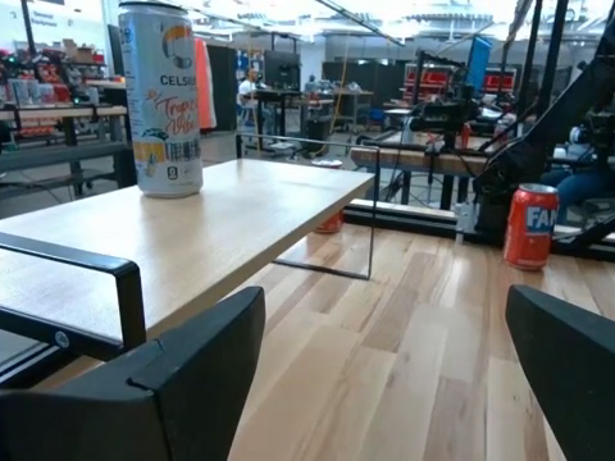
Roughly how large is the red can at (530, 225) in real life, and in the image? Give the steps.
True span ≈ 13.0 cm
Edge pixels: (521, 268), (539, 184)
Apparent span = √((539 − 521)² + (268 − 184)²) = 86 px
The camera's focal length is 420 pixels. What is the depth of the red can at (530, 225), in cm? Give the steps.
Distance = focal length × true span ÷ apparent span = 420 × 13.0 ÷ 86 = 63.5 cm
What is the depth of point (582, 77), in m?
0.580
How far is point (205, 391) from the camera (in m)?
0.073
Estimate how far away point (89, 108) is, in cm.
306.8
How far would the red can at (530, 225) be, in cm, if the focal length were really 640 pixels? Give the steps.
Distance = focal length × true span ÷ apparent span = 640 × 13.0 ÷ 86 = 96.7 cm
